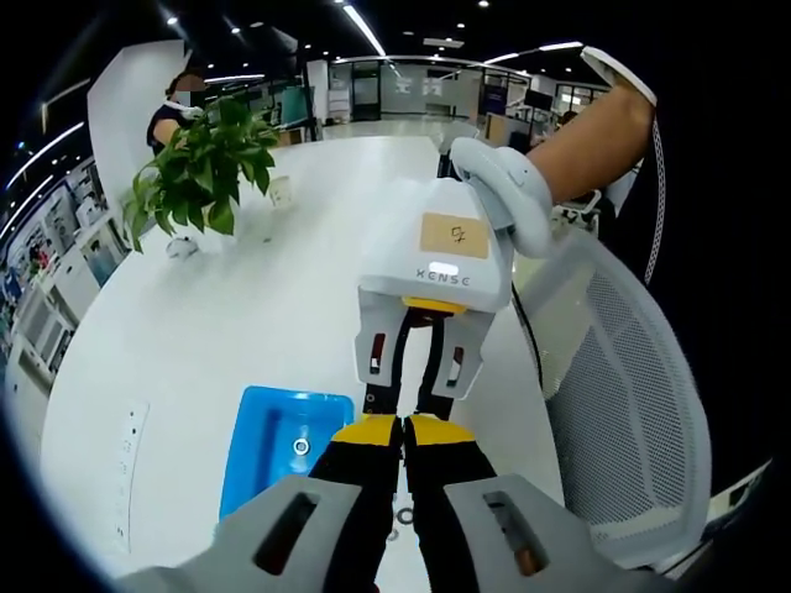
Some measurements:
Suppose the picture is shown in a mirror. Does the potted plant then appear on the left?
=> No
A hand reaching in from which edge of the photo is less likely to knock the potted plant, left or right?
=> Right
